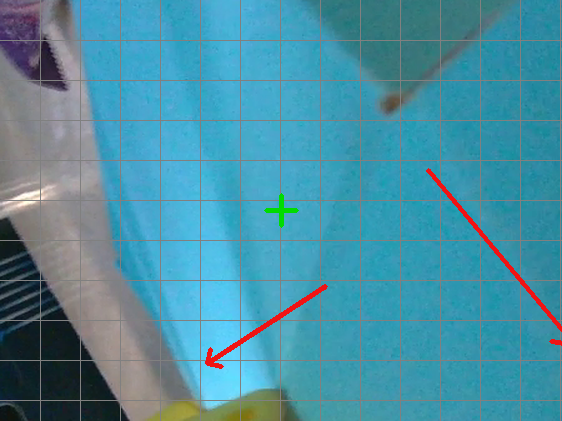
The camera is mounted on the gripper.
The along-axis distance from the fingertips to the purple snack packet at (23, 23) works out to 159 millimeters.
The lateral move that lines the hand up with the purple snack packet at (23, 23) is 128 millimeters left.
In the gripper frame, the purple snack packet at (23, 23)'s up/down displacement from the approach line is 61 millimeters up.
